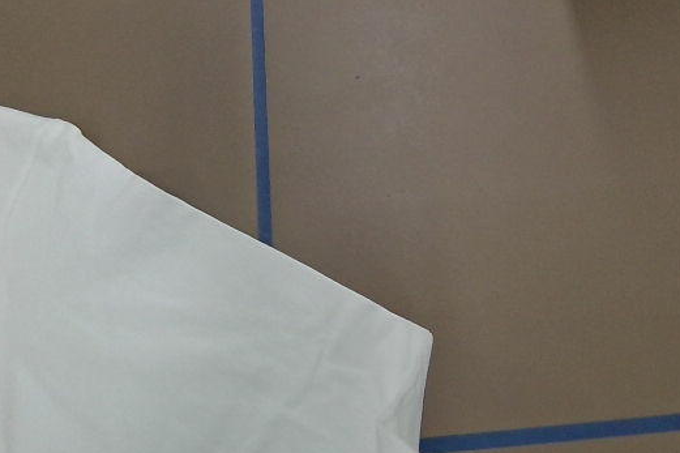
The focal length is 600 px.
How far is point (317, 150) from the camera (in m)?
0.447
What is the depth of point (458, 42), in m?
0.471
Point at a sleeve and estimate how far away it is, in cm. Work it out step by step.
Location: (196, 377)
Opposite edges: (5, 320), (410, 323)
Size in pixels = √((410 − 5)² + (323 − 320)²) = 405 px
True size ≈ 27.7 cm
Depth = focal length × true size / size in pixels = 600 × 27.7 / 405 = 41.0 cm
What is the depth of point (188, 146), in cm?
45.2
